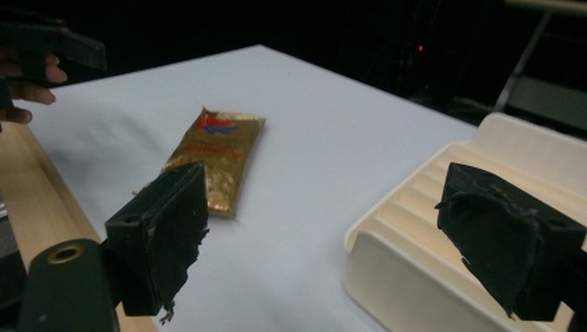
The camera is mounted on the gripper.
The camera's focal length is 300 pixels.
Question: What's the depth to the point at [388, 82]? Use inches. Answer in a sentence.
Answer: The depth is 71 inches.

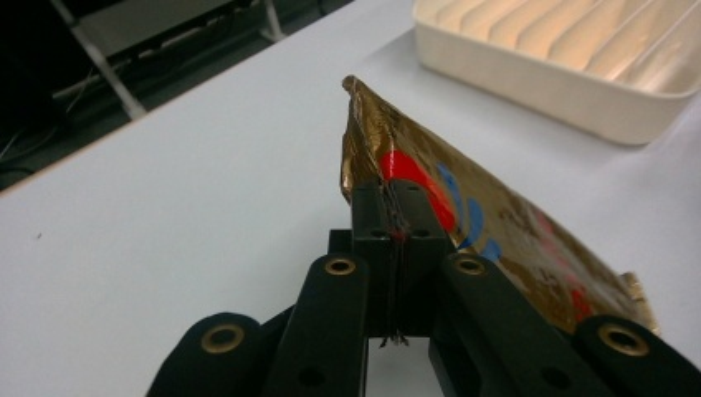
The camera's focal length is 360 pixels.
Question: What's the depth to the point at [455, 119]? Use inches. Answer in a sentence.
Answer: The depth is 12 inches.

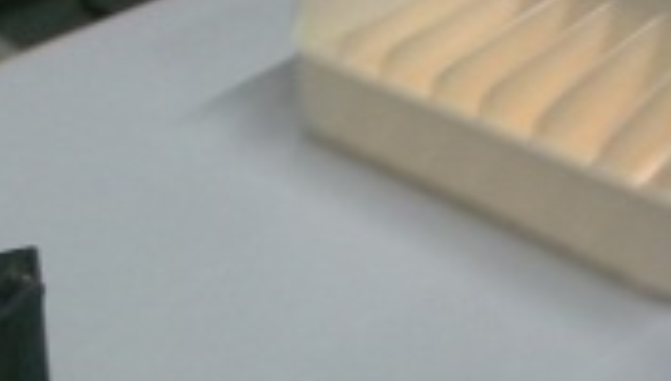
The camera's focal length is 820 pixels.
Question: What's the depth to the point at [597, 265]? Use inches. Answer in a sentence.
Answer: The depth is 14 inches.

